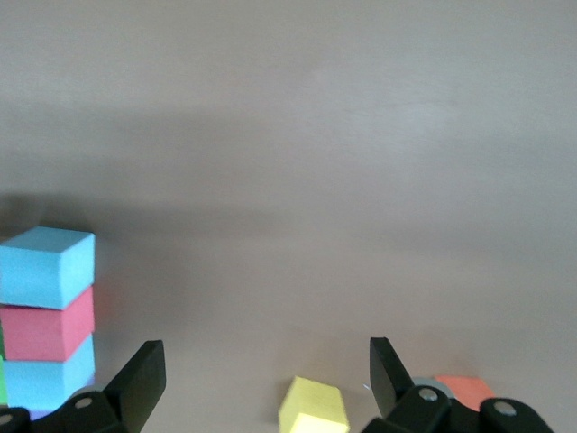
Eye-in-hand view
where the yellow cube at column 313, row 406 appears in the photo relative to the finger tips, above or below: Below.
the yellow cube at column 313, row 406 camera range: 406 millimeters.
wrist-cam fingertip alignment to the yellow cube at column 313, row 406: Right 39 millimeters, then down 188 millimeters.
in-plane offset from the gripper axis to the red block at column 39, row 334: Left 240 millimeters, then down 78 millimeters.
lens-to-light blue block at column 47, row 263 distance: 327 millimeters.
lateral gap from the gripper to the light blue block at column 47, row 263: Left 218 millimeters.
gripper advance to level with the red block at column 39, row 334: 178 millimeters.
